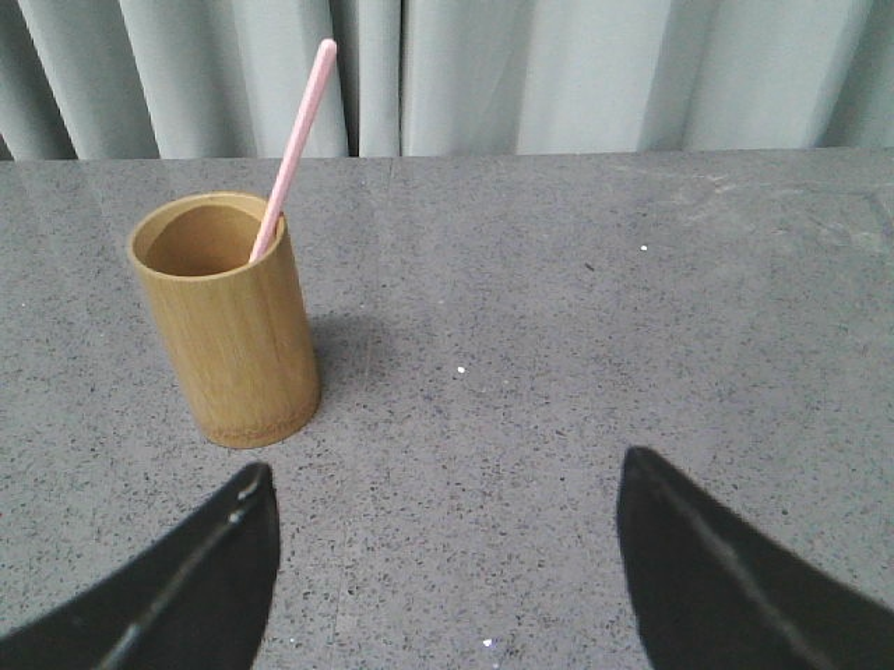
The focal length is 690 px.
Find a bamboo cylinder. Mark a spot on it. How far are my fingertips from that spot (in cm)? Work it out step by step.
Where the fingertips would meet: at (460, 507), depth ≈ 11.7 cm
Bamboo cylinder: at (231, 320), depth ≈ 34.3 cm
Forward = object depth − fingertip depth = 34.3 − 11.7 = 22.6 cm
Right of the fingertips ≈ -10.8 cm
Down from the fingertips ≈ -3.1 cm
Straight-line distance = √(forward² + right² + down²) = √(22.6² + (-10.8)² + (-3.1)²) = 25.2 cm
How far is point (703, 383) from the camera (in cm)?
44.7
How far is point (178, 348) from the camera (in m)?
0.36
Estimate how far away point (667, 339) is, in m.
0.48
